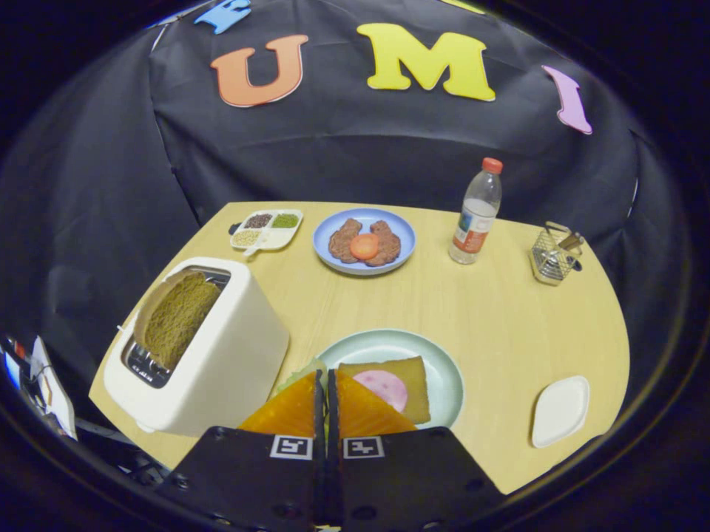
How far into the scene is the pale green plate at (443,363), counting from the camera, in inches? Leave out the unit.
10.6

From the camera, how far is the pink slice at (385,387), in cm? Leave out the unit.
24.5

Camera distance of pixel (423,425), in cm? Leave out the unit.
21.5

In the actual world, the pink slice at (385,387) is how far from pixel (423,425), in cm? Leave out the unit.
8.0

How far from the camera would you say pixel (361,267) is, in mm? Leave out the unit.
435

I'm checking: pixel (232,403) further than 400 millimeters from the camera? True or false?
false

